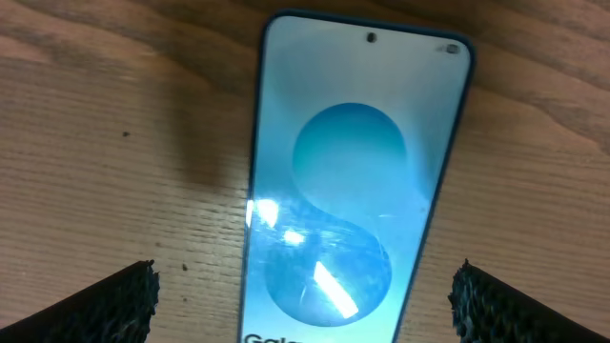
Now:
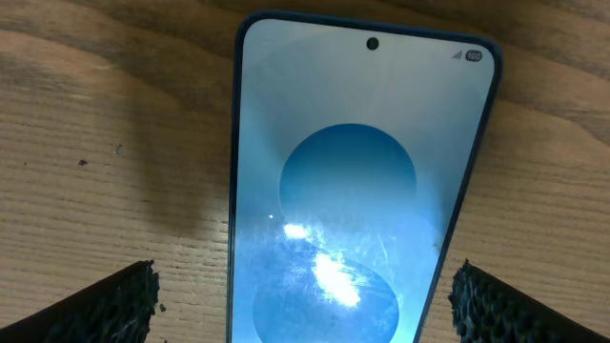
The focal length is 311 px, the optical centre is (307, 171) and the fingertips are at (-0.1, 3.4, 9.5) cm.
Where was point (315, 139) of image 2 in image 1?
[322, 116]
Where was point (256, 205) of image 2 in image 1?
[272, 175]
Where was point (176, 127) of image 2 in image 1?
[207, 105]
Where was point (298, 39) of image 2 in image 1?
[311, 33]
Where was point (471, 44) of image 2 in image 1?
[450, 39]
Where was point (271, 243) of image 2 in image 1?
[283, 206]
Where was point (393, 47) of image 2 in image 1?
[387, 41]
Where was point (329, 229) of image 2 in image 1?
[332, 197]
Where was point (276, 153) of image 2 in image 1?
[290, 128]
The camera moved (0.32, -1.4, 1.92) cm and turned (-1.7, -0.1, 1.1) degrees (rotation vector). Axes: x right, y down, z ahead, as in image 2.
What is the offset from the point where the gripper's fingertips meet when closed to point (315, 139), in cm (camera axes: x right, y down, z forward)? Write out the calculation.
Same point in image 1: (322, 116)
Lens distortion: small
With the camera's turn undone = (322, 116) rotated by (1.7, 0.1, -1.1) degrees = (321, 106)
Shift in y = 106 - 139 = -33 px
Pixels from centre = 106 - 171 = -65 px
Depth = (focal length × move down - pixels from centre × move ahead) / shift = (311 × (-1.4) - (-65) × 1.92) / (-33) = (-435.4 - (-124.8)) / (-33) = -310.6 / (-33) = 9.4 cm
Right of the camera = (x - centre x) × depth / focal length = (315 - 307) × 9.4 / 311 = 0.2 cm
Down from the camera = (y - centre y) × depth / focal length = (139 - 171) × 9.4 / 311 = -1.0 cm
Offset = (right, down, depth) - fingertips = (0.2, -1.0, 9.4) - (-0.1, 3.4, 9.5) = (0.3, -4.4, -0.1) cm
Between the fingers? no
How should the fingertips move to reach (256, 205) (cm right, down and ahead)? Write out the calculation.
Same point in image 1: (272, 175)
Lens distortion: small
With the camera's turn undone = (272, 175) rotated by (1.7, 0.1, -1.1) degrees = (273, 166)
Shift in y = 166 - 205 = -39 px
Pixels from centre = 166 - 171 = -5 px
Depth = (focal length × move down - pixels from centre × move ahead) / shift = (311 × (-1.4) - (-5) × 1.92) / (-39) = (-435.4 - (-9.6)) / (-39) = -425.8 / (-39) = 10.9 cm
Right of the camera = (x - centre x) × depth / focal length = (256 - 307) × 10.9 / 311 = -1.8 cm
Down from the camera = (y - centre y) × depth / focal length = (205 - 171) × 10.9 / 311 = 1.2 cm
Offset = (right, down, depth) - fingertips = (-1.8, 1.2, 10.9) - (-0.1, 3.4, 9.5) = (-1.7, -2.2, 1.4) cm
Between the fingers? no
